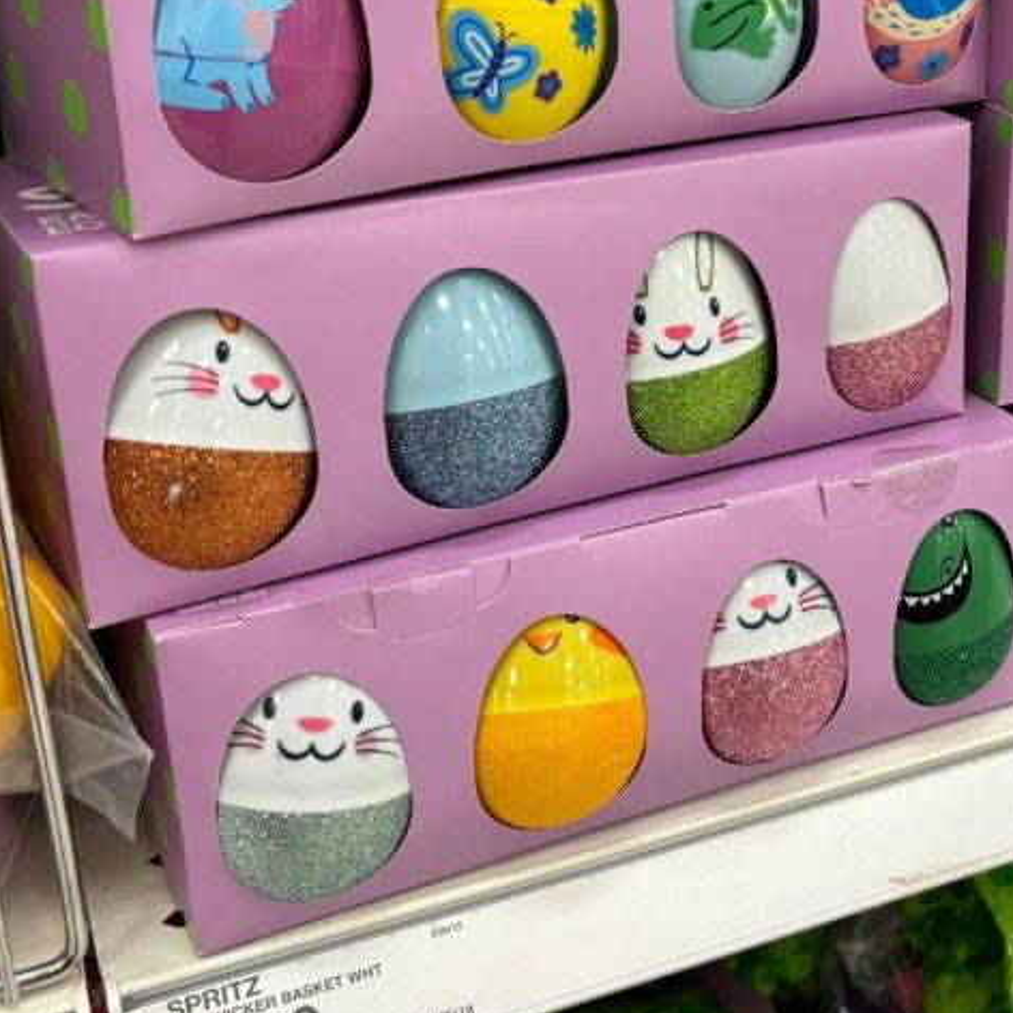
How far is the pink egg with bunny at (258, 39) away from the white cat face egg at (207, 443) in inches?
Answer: 5.5
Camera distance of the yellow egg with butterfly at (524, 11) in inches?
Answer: 36.8
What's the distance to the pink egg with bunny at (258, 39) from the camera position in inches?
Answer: 34.9
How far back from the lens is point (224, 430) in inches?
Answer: 36.2
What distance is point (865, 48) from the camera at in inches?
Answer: 40.3
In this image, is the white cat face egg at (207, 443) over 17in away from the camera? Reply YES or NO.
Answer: YES
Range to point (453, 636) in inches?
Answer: 37.9
